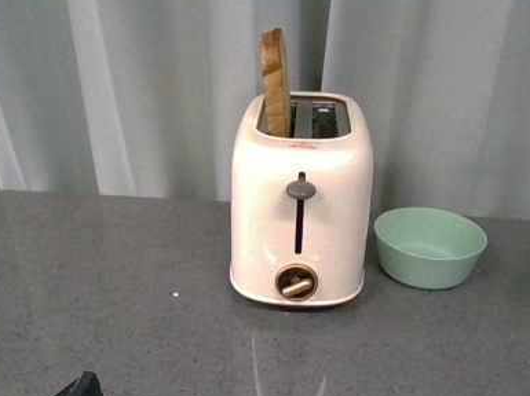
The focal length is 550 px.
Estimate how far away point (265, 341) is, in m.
0.509
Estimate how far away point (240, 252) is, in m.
0.523
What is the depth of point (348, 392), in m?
0.450
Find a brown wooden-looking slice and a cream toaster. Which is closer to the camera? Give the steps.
Brown wooden-looking slice: at (273, 52), depth ≈ 49.8 cm
Cream toaster: at (300, 186), depth ≈ 44.8 cm
Compare the depths: 44.8 < 49.8
Closer to the camera: cream toaster
